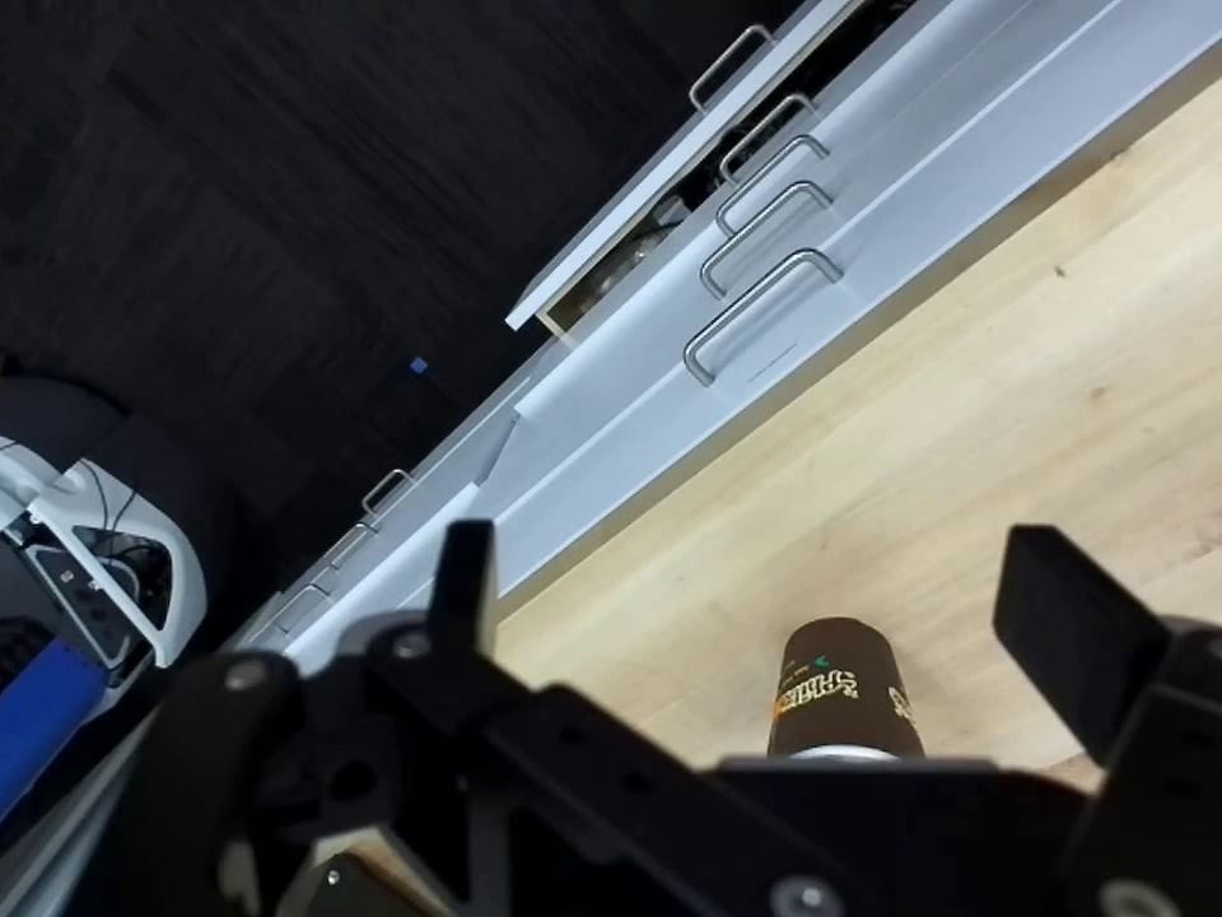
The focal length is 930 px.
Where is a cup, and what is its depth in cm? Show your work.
Location: (845, 688)
Opposite edges: (777, 686), (904, 686)
Apparent span = 904 - 777 = 127 px
Real span ≈ 6.4 cm
Distance = focal length · real span / apparent span = 930 · 6.4 / 127 = 46.9 cm
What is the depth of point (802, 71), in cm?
99.3
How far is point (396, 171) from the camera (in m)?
1.330
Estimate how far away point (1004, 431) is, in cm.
44.5
